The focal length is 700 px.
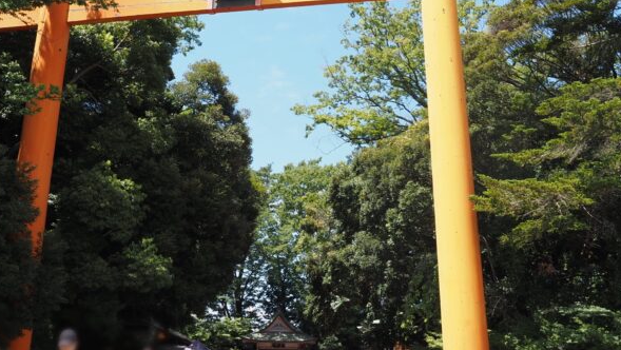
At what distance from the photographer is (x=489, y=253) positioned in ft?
50.3

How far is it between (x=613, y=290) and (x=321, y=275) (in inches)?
495

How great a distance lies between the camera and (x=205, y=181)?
18072 millimetres

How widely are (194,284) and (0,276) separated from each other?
21.3 feet

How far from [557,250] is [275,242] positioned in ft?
83.5

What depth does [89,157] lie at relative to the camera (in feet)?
53.2

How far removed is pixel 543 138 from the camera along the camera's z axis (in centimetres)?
1504

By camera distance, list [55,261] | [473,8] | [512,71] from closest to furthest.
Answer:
[55,261] < [512,71] < [473,8]

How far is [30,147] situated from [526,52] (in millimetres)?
10332

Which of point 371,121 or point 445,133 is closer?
point 445,133

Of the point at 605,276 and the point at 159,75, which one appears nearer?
the point at 605,276

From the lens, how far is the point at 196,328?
3094 centimetres

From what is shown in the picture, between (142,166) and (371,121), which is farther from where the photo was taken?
(371,121)

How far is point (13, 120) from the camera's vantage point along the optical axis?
15.7 meters

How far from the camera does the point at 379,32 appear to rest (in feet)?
75.7

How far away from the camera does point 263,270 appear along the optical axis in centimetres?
4072

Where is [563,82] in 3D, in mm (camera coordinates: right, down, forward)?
(5522, -2028, 15548)

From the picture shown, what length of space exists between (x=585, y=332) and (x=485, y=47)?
7.21 meters

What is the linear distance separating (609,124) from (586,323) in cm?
380

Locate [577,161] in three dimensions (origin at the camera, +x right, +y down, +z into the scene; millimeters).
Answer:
(4868, -251, 13087)

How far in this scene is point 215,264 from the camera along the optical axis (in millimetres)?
18375

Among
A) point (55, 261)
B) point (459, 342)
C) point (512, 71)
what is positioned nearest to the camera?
point (459, 342)

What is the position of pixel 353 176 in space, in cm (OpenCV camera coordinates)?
(127, 4, 2091)
